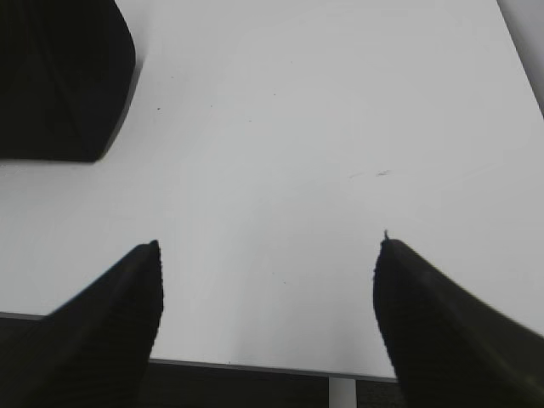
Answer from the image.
- Estimate the distance between the camera and pixel (34, 298). (in centimetres) Number only.
= 32.8
- Compared to pixel (197, 238), how much farther from the lens is pixel (155, 93)? (in centimetres) Number only.
= 9.4
- Pixel (254, 93) is how far from the camera? (in centimetres) Number only.
= 45.5
- Estimate depth: pixel (176, 341). (in centimetres) Number only.
= 31.2
- How far does the camera sit from pixel (30, 255)? (in centimetres) Number only.
= 34.8
